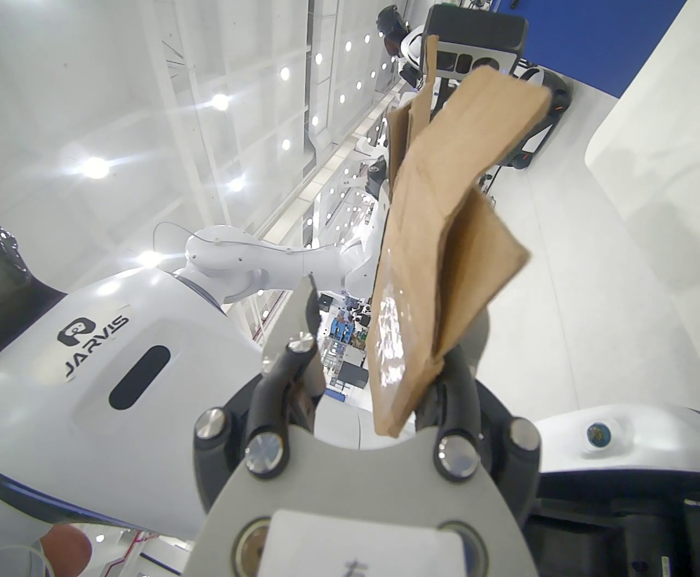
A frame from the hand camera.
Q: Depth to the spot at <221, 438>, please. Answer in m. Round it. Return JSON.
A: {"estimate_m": 0.06}
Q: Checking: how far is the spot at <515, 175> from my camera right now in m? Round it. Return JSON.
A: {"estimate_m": 2.41}
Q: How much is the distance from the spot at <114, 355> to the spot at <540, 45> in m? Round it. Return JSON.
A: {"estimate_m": 1.43}
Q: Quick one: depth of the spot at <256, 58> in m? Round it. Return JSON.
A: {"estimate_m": 4.29}
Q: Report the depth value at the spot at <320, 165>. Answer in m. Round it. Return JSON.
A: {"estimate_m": 6.70}
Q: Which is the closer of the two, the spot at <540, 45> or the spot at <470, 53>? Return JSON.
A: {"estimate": "spot at <470, 53>"}
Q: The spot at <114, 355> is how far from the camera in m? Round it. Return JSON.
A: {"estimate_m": 0.24}
